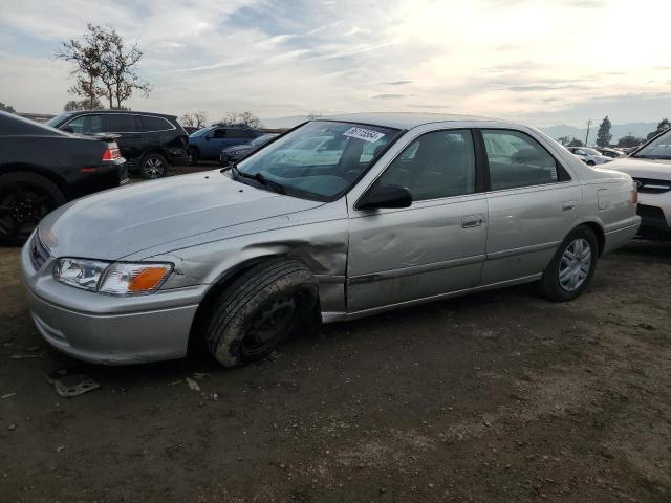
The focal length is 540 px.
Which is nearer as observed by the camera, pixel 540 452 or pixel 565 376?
pixel 540 452

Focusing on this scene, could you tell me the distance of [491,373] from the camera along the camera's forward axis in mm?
3221

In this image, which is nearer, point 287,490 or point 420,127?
point 287,490

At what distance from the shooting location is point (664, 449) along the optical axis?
256 cm

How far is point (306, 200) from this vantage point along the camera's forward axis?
322 centimetres

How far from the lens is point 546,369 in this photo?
3.32 m

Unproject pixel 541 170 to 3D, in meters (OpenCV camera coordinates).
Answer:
(1.61, -0.64, 4.19)

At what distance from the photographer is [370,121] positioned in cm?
387

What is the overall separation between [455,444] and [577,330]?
1.93 meters

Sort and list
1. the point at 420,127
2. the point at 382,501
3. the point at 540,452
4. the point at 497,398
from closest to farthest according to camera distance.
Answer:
the point at 382,501 → the point at 540,452 → the point at 497,398 → the point at 420,127

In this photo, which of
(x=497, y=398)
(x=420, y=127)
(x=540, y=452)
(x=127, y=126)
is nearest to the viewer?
(x=540, y=452)

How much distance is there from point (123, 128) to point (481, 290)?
10543 mm

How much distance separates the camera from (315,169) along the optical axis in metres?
3.57

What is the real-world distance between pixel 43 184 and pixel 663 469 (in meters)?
5.45

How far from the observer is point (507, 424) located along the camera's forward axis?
106 inches

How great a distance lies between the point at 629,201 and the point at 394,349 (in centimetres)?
285

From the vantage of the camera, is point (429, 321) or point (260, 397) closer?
point (260, 397)

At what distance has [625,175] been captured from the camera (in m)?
4.86

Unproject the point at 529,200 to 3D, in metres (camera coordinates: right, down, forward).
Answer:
(1.44, -0.38, 3.97)

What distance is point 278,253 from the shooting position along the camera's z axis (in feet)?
9.84

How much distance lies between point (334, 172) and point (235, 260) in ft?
3.27

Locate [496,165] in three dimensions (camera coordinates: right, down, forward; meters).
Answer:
(1.17, -0.63, 3.89)

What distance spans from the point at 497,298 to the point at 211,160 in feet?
56.1
